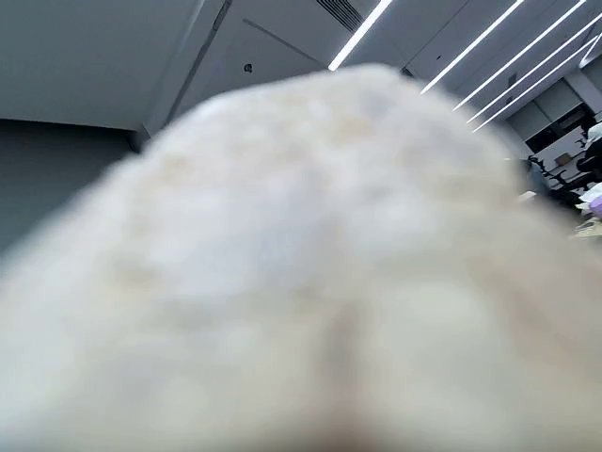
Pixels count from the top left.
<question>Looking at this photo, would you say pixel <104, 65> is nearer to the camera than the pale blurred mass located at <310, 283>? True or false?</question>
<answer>false</answer>
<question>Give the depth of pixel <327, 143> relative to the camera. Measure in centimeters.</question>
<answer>In this image, the depth of pixel <327, 143> is roughly 7.4 cm.</answer>
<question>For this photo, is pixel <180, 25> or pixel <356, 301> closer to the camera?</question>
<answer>Of pixel <180, 25> and pixel <356, 301>, nearest the camera position is pixel <356, 301>.</answer>
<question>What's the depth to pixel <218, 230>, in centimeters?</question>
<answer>From where the picture was taken, pixel <218, 230> is about 6.0 cm away.</answer>
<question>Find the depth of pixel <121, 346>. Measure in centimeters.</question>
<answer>The distance between the lens and pixel <121, 346> is 4.9 cm.</answer>
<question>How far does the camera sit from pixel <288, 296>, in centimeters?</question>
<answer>Looking through the camera, pixel <288, 296> is about 5.1 cm away.</answer>
